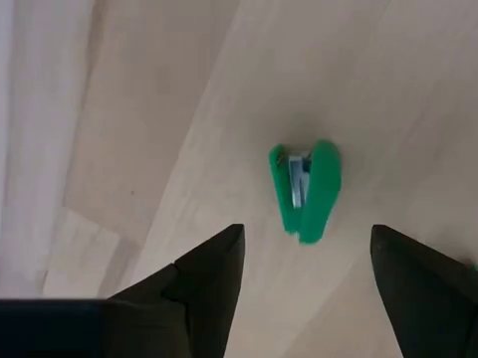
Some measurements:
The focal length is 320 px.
Input: Ignoring left-right and up-down, how far ahead of the fingers along the tool axis is the small green stapler at pixel 306,189, in cm? Return JSON.
Output: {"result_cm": 2.9}
